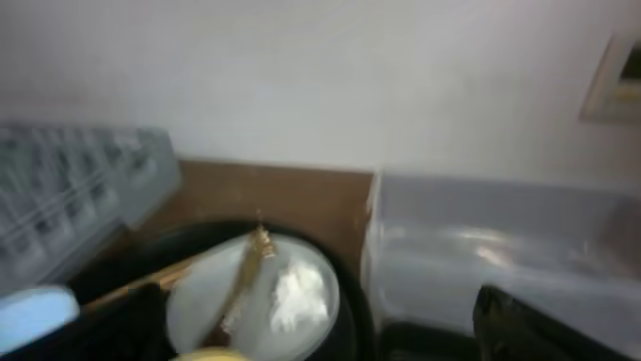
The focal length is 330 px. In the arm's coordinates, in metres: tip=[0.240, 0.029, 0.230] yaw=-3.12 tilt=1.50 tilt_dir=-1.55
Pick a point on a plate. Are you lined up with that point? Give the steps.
Plate: at (200, 300)
Going straight down, the gripper lands: below the picture
Gap right in the picture ~ -0.139 m
Gap up in the picture ~ 0.195 m
Picture right, in the arm's axes = (cos(yaw), sin(yaw)) = (cos(-3.12), sin(-3.12)) = (-1.000, -0.022)
Picture up, in the arm's axes = (-sin(yaw), cos(yaw)) = (0.022, -1.000)
Move = gap right * picture right + gap up * picture up = -0.139 * (-1.000, -0.022) + 0.195 * (0.022, -1.000) = (0.143, -0.192) m
Target = tip + move = (0.240, 0.029) + (0.143, -0.192) = (0.383, -0.163) m
Distance to move = sqrt(0.143**2 + (-0.192)**2) = 0.239 m
Lined up (within 0.02 m)? 0.239 >= 0.02, so no
